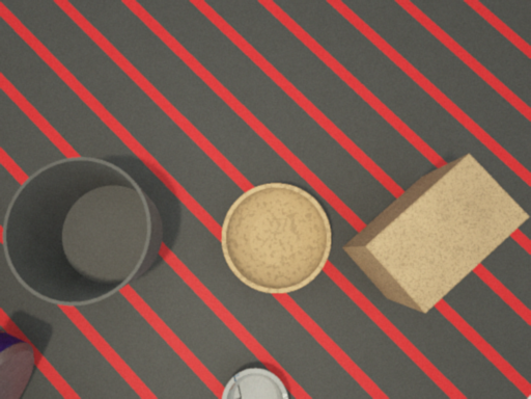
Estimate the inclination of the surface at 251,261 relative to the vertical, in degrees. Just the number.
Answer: 58
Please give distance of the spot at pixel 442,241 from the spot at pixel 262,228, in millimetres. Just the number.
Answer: 139
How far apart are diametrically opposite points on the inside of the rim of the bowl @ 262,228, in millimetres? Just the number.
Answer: 77
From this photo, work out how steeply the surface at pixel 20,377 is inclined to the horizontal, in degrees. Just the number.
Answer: 90
